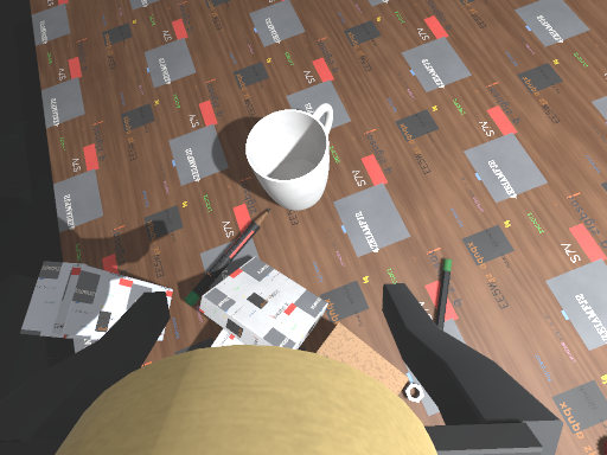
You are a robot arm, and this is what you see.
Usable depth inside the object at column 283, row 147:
90 mm
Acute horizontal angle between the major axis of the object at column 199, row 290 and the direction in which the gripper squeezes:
49 degrees
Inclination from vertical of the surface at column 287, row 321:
47 degrees
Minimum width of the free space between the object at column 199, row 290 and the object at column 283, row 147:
11 mm
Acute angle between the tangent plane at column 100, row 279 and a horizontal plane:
78 degrees
